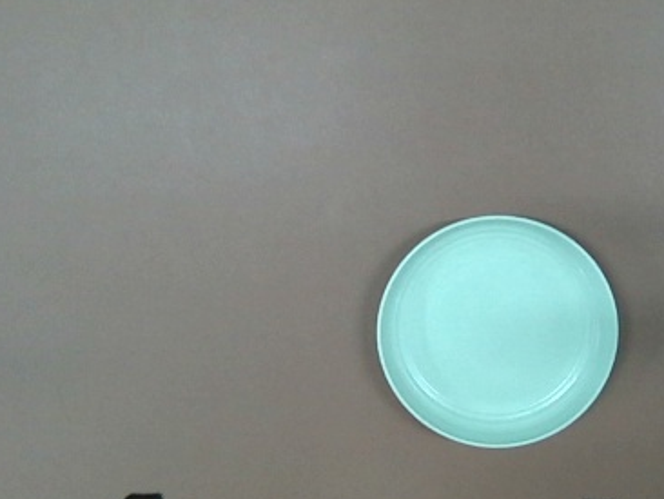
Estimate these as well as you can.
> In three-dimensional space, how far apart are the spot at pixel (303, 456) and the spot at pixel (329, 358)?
It comes to 96 millimeters.
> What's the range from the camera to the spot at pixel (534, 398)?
Roughly 591 millimeters.
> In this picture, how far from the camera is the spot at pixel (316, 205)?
606 millimeters or so.
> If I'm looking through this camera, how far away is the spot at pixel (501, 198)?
The camera is 579 millimeters from the spot at pixel (501, 198).
